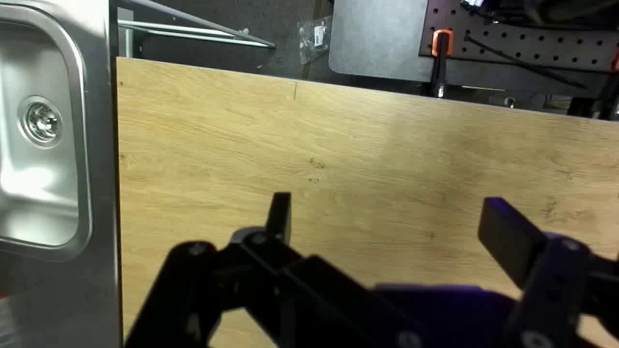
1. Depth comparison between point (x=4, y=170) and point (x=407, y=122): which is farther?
point (x=4, y=170)
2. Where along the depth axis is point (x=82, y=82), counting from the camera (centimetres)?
54.9
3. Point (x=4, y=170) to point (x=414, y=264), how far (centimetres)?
73.8
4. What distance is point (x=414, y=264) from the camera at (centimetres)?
54.2
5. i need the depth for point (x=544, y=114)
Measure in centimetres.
46.1
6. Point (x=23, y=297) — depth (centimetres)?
69.7
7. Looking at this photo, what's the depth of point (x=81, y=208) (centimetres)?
61.7
